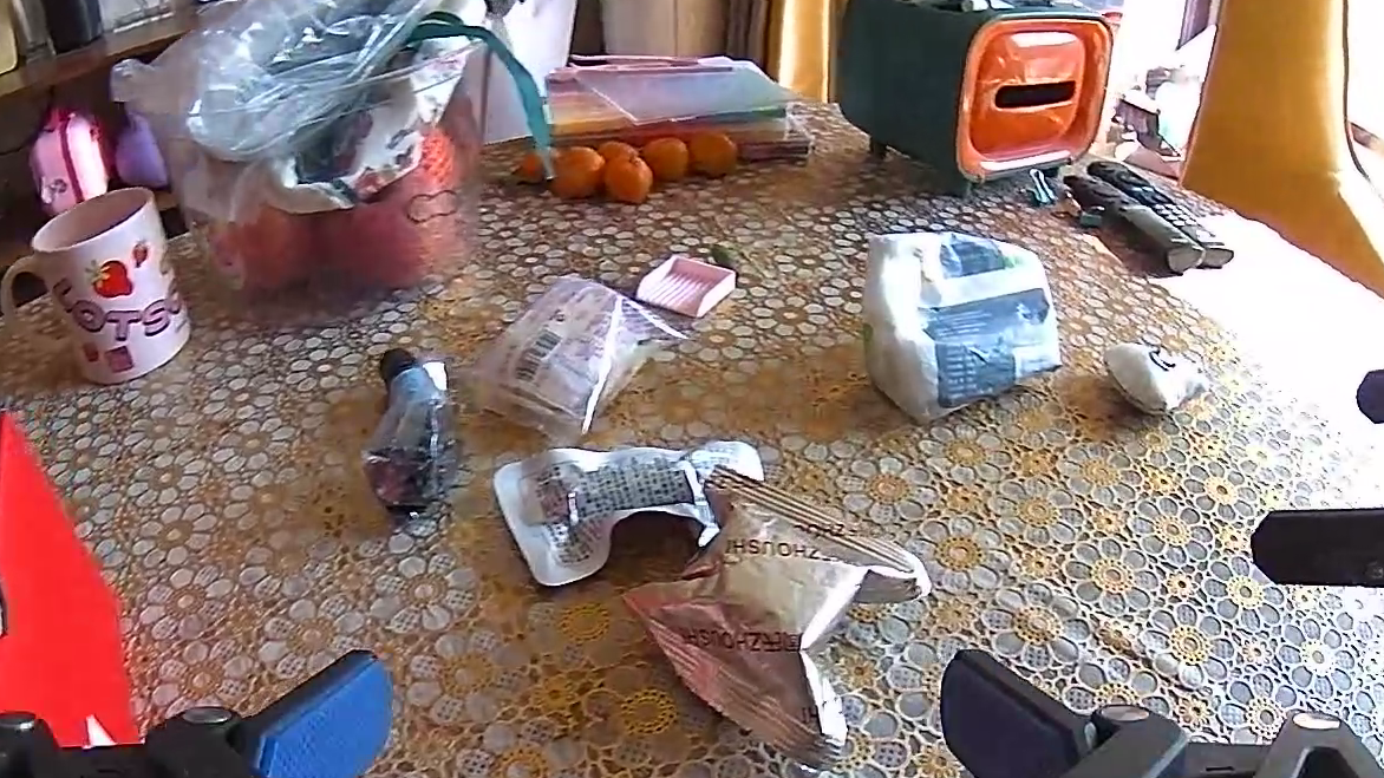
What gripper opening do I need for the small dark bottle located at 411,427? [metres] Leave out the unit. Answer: 0.034
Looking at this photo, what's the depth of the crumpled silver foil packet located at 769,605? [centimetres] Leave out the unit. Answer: 28.1
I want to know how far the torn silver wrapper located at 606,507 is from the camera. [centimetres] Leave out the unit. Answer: 35.6
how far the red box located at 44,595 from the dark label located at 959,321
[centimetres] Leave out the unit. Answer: 40.6
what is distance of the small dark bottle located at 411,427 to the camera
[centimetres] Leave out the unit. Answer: 35.5
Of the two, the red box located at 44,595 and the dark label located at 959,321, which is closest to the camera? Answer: red box
